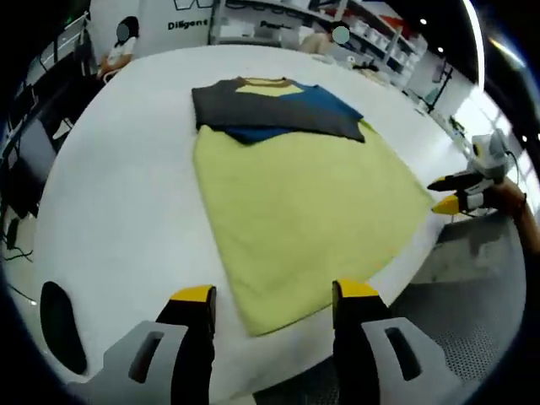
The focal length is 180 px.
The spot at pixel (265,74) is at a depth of 39.3 cm.
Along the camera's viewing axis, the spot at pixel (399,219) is 20.0 cm out.
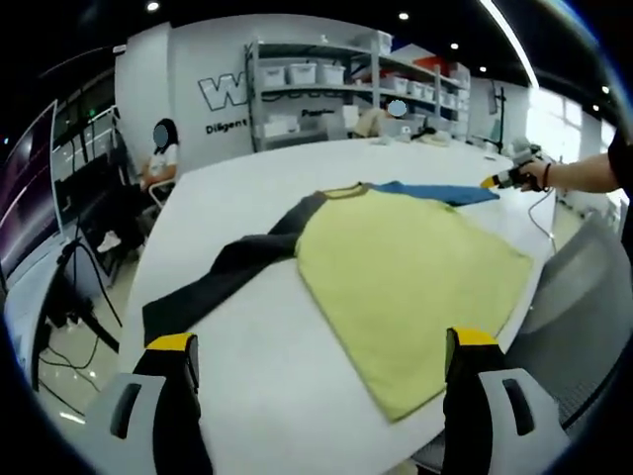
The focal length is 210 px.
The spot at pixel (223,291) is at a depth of 23.9 cm.
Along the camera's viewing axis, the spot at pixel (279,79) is 169.3 cm out.
